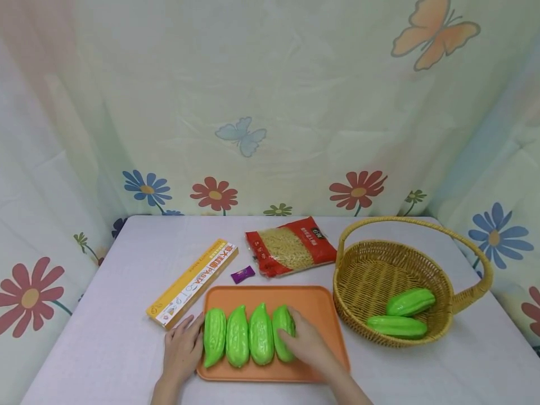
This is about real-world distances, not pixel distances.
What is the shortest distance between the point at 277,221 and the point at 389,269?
34.8cm

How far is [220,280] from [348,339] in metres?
0.324

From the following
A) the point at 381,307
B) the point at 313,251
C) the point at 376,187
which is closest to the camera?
the point at 381,307

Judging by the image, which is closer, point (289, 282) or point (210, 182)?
point (289, 282)

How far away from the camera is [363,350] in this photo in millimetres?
569

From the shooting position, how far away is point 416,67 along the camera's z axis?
584 mm

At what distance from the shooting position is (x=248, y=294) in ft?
2.188

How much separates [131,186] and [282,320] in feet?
2.002

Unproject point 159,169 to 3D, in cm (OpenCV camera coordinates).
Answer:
(-31.3, -10.5, 73.3)

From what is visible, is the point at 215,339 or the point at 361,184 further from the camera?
the point at 361,184

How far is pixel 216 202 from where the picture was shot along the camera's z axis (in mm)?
850

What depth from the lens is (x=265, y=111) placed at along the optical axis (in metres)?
0.622

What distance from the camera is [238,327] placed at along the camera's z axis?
0.552m

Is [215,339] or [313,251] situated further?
[313,251]

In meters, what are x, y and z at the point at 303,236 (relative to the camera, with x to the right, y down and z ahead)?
(0.093, 0.106, 0.769)

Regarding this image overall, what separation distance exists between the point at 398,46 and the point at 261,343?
0.703 m

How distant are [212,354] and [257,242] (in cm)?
32.6

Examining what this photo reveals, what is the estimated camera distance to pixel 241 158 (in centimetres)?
71.3

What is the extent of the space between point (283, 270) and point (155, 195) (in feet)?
1.529

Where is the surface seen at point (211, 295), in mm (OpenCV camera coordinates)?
(-146, 256, 652)

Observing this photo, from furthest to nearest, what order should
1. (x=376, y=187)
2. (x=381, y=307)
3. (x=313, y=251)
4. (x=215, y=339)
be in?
(x=376, y=187)
(x=313, y=251)
(x=381, y=307)
(x=215, y=339)

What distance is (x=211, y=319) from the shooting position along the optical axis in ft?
1.853

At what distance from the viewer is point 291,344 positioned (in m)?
0.489
